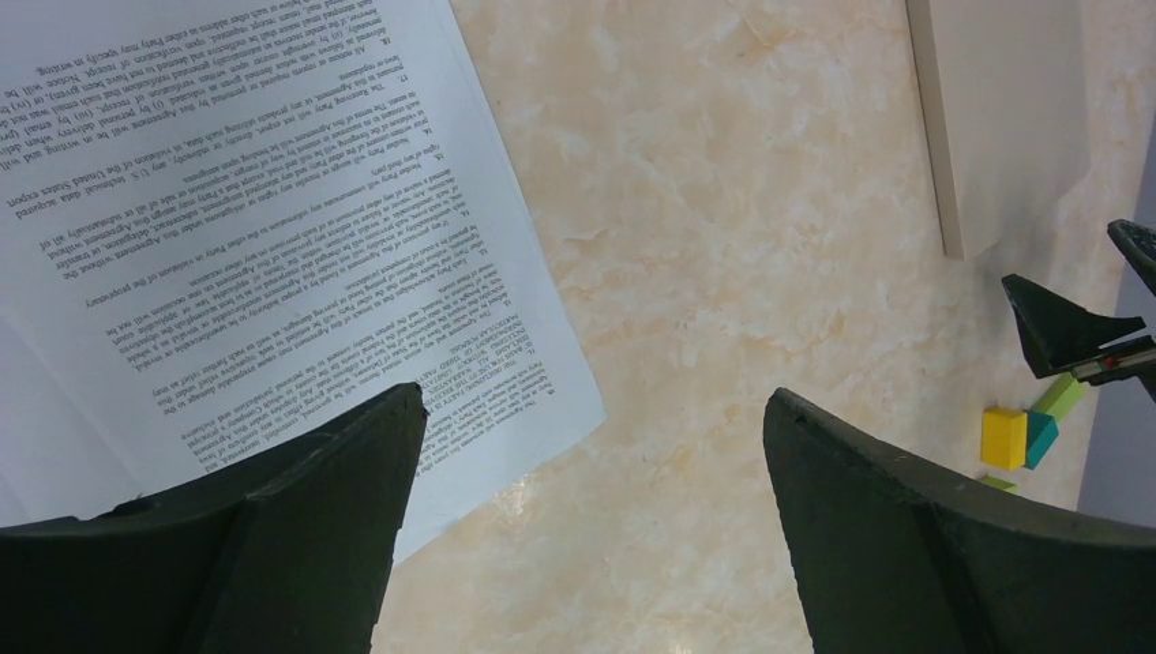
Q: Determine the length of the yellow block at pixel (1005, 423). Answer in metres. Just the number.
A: 0.055
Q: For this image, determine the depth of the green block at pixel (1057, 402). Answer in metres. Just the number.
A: 0.573
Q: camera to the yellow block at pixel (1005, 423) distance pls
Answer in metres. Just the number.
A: 0.530
